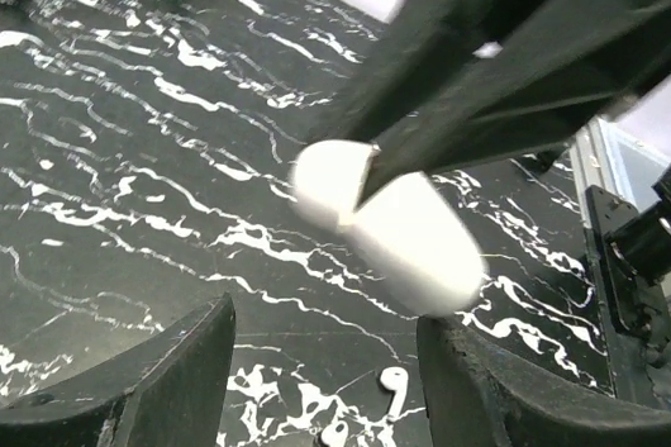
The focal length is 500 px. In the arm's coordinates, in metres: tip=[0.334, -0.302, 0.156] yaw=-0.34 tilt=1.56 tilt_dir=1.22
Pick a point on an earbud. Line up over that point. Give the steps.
Earbud: at (333, 434)
Going straight down, the gripper lands at: (322, 314)
Gap right in the picture ~ 0.062 m
Gap up in the picture ~ 0.016 m (measured in the arm's xy plane; from this camera angle, the point appears below the landing spot)
Picture right, in the arm's axes = (cos(yaw), sin(yaw)) = (cos(-0.34), sin(-0.34)) = (0.943, -0.333)
Picture up, in the arm's axes = (-sin(yaw), cos(yaw)) = (0.333, 0.943)
Move = gap right * picture right + gap up * picture up = 0.062 * (0.943, -0.333) + 0.016 * (0.333, 0.943) = (0.064, -0.006) m
Goal = tip + move = (0.334, -0.302) + (0.064, -0.006) = (0.398, -0.308) m
Distance to move = sqrt(0.064**2 + (-0.006)**2) = 0.064 m
Lined up already (within 0.02 m)? 0.064 >= 0.02, so no
